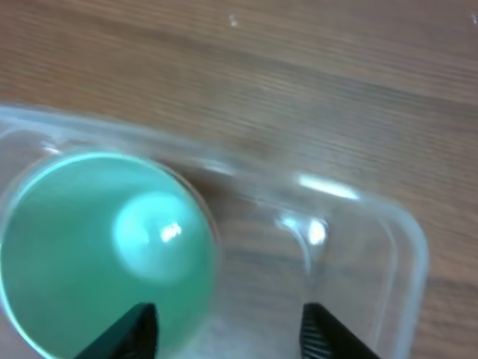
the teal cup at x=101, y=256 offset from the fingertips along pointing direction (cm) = 5.5
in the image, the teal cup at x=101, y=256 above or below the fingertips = above
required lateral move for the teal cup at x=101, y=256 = left
